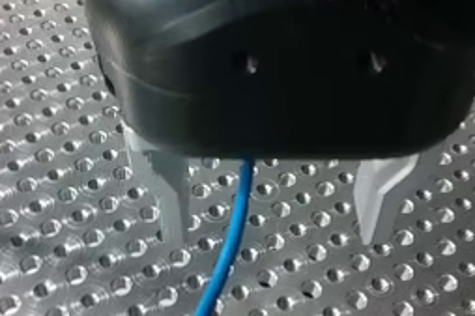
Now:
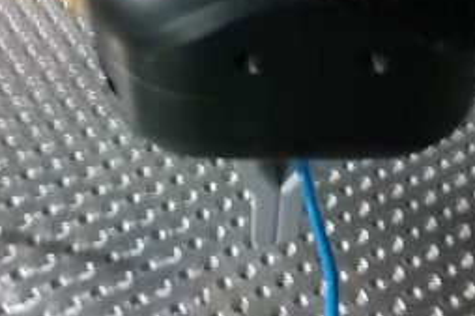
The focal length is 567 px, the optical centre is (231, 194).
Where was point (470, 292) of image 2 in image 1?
[450, 285]
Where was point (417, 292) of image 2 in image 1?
[386, 284]
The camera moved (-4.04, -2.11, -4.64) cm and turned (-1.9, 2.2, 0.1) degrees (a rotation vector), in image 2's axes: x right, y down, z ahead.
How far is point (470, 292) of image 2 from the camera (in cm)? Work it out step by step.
Match in image 1: (450, 285)
Lens distortion: small
With the camera's turn undone = (450, 285) rotated by (1.9, -2.2, -0.1) degrees = (425, 264)
Shift in x = 425 - 470 = -45 px
Pixels from centre = 425 - 231 = 194 px
Depth = (focal length · move right - pixels from centre · move ahead) / shift = (567 · (-4.04) - 194 · (-4.64)) / (-45) = (-2290.68 - (-900.16)) / (-45) = -1390.52 / (-45) = 30.9 cm
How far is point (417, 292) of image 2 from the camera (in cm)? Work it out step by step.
Match in image 1: (386, 284)
Lens distortion: small
With the camera's turn undone = (386, 284) rotated by (1.9, -2.2, -0.1) degrees = (362, 264)
Shift in x = 362 - 417 = -55 px
Pixels from centre = 362 - 231 = 131 px
Depth = (focal length · move right - pixels from centre · move ahead) / shift = (567 · (-4.04) - 131 · (-4.64)) / (-55) = (-2290.68 - (-607.84)) / (-55) = -1682.84 / (-55) = 30.6 cm
